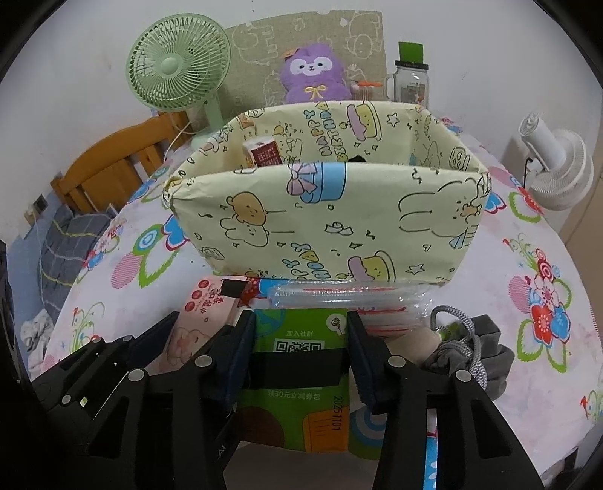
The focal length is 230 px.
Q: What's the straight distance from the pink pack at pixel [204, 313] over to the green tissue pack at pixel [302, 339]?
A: 7.7 cm
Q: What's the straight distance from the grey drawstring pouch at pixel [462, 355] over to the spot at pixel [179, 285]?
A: 23.0 cm
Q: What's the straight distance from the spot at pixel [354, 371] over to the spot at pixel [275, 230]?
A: 8.7 cm
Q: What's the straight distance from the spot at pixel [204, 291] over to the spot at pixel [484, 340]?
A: 18.6 cm
